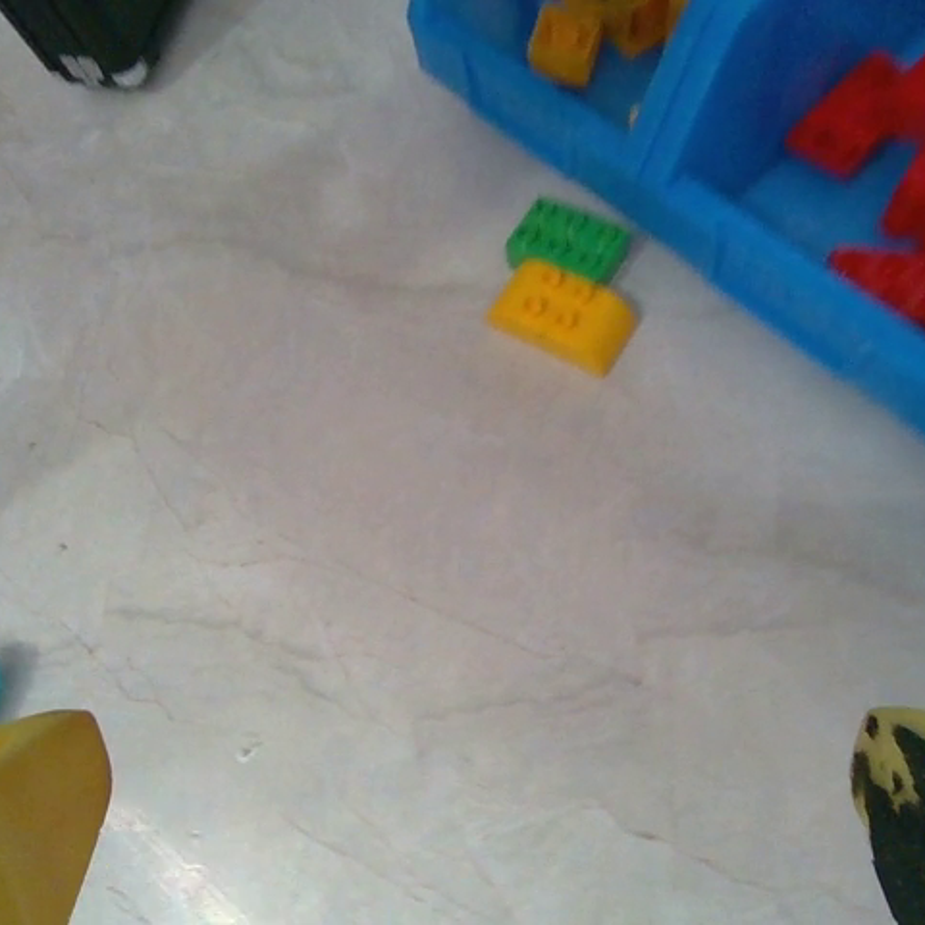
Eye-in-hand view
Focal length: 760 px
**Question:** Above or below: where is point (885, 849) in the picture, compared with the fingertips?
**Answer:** In the picture, point (885, 849) is below the fingertips.

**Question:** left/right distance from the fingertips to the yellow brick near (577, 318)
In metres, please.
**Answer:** Should be 0.045 metres right.

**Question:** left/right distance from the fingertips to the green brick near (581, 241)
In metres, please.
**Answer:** Should be 0.049 metres right.

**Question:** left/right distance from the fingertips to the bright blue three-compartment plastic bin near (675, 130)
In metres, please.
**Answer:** Should be 0.076 metres right.

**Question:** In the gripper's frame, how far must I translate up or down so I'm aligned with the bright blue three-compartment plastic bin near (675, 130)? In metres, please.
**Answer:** You'd move 0.060 metres up.

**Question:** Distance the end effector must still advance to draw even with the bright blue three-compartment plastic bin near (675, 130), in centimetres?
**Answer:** Something like 24.4 centimetres.

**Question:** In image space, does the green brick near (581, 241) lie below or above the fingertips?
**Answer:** In the camera image, the green brick near (581, 241) is above the fingertips.

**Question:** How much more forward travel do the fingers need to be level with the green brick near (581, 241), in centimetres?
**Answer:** Around 29.0 centimetres forward.

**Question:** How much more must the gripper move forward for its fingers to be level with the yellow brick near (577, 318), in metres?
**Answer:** Around 0.259 metres to go.

